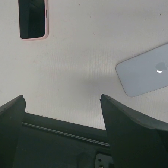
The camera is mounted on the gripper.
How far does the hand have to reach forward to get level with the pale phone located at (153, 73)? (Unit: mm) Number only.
96
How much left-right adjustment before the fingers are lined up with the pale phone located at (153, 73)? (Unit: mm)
right: 164
